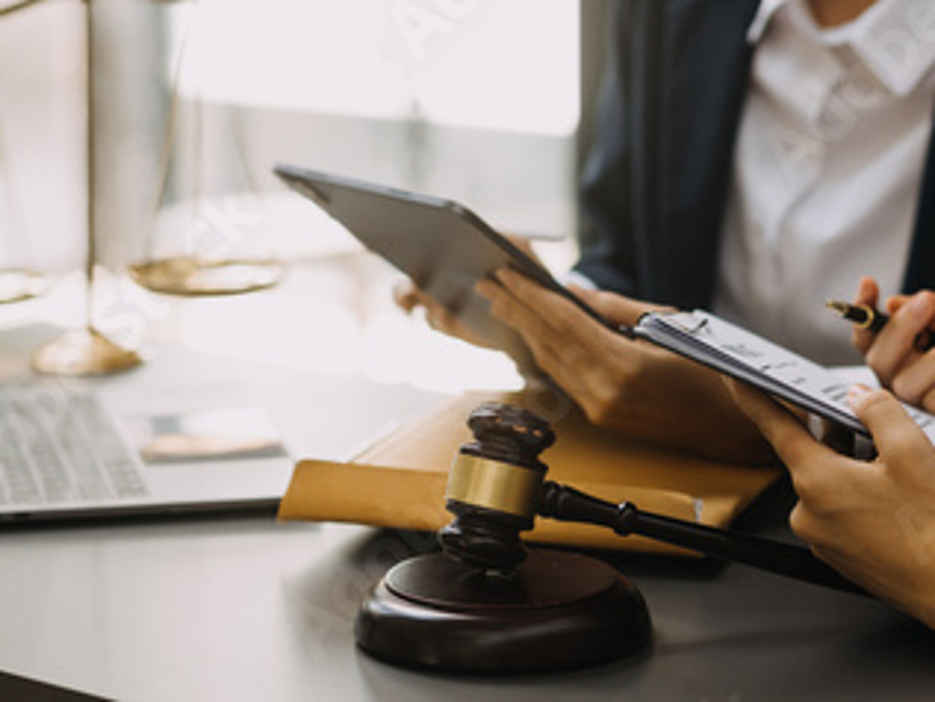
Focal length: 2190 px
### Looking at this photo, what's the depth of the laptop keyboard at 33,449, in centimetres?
Approx. 127.7 centimetres.

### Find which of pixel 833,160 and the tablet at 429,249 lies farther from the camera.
Pixel 833,160.

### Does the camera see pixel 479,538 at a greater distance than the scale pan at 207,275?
Nope.

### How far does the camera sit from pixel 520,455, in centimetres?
Approx. 102.0 centimetres.

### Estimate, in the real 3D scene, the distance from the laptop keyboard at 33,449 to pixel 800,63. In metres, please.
Approx. 0.710 metres.

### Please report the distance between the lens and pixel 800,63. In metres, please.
Approx. 1.693 metres.

